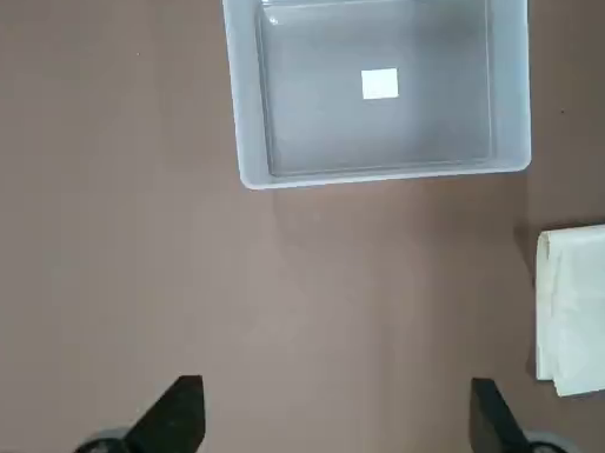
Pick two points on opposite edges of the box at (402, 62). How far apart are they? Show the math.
Real size: about 32.5 cm
Endpoints: (231, 75), (528, 54)
Size in pixels = sqrt((528 - 231)^2 + (75 - 54)^2) = 298 px
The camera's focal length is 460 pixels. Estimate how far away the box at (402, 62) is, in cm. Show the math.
Depth = focal length * real size / size in pixels = 460 * 32.5 / 298 = 50.2 cm
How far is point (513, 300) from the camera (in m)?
0.624
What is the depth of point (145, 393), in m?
0.641
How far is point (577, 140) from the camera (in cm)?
59.7
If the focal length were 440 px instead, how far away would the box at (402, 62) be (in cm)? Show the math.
Depth = focal length * real size / size in pixels = 440 * 32.5 / 298 = 48.0 cm
